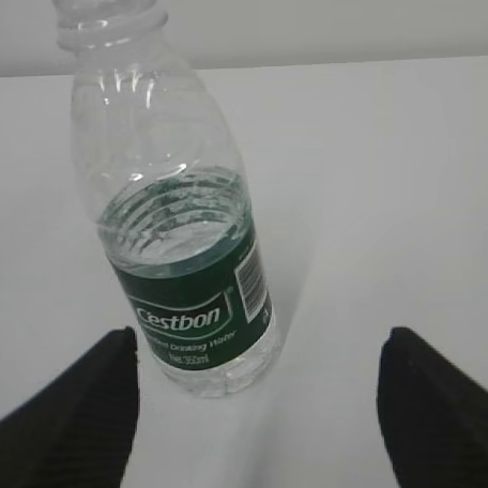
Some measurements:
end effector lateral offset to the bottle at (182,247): 0.9 inches left.
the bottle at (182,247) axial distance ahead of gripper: 2.5 inches.
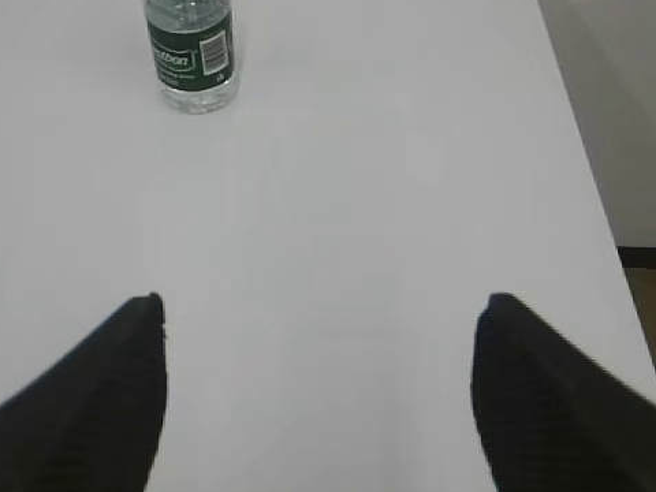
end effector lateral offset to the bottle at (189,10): 3.0 inches left.
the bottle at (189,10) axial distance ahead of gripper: 13.7 inches.
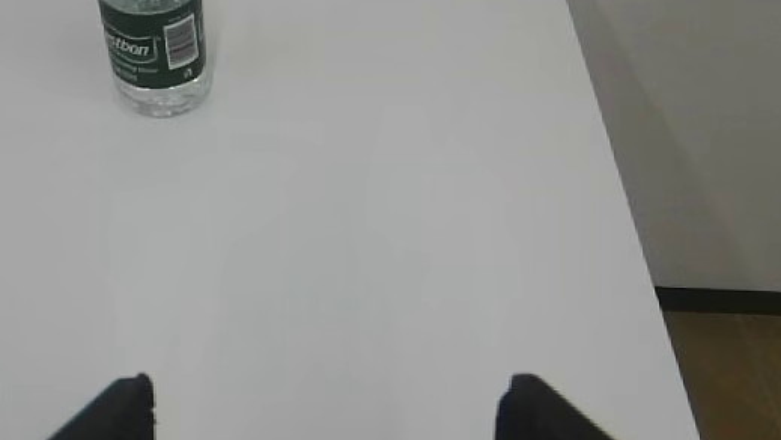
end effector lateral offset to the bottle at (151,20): 3.4 inches left.
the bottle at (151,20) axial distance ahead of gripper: 12.8 inches.
